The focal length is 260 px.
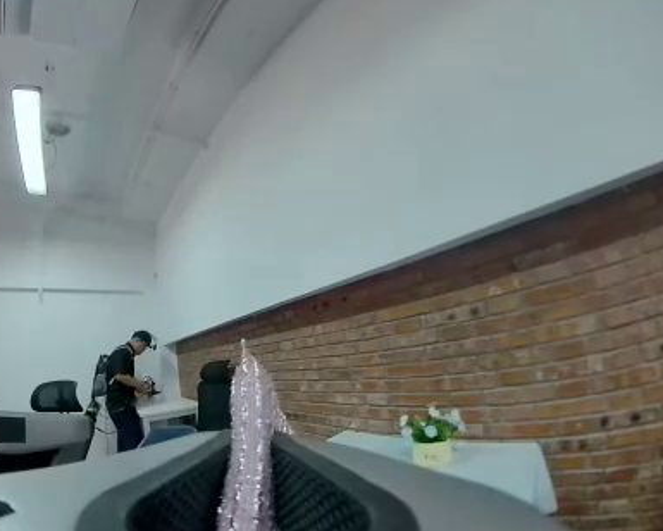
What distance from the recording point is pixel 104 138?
1.642m

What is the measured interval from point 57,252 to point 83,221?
538 millimetres

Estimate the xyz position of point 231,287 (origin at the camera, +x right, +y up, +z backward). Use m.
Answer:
(-0.646, -0.132, -1.623)

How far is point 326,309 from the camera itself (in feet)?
4.264

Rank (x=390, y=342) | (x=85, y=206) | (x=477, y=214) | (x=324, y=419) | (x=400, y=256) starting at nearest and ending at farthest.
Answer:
(x=477, y=214)
(x=400, y=256)
(x=390, y=342)
(x=324, y=419)
(x=85, y=206)

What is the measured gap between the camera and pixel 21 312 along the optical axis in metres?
1.513

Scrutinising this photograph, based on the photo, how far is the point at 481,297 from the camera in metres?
0.883

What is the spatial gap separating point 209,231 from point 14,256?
2546 millimetres

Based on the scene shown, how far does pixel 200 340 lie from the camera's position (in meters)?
2.209

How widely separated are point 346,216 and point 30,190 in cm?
273.4

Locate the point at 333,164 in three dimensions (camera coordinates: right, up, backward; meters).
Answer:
(0.019, 0.443, -1.167)

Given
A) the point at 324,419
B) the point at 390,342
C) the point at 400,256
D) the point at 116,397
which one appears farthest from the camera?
the point at 116,397

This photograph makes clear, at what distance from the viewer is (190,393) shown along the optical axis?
230.0 cm

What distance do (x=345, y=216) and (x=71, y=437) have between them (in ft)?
3.545

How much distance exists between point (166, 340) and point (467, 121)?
10.317 feet

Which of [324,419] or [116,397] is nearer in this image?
[324,419]

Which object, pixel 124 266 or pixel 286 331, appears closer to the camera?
pixel 286 331

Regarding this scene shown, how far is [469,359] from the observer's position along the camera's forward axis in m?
0.870

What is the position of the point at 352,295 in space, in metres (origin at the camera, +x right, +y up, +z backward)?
(0.096, -0.135, -1.212)

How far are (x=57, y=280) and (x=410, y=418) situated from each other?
356.5 centimetres

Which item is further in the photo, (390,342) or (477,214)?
(390,342)

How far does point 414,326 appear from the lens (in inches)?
39.96

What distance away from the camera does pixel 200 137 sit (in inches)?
80.93
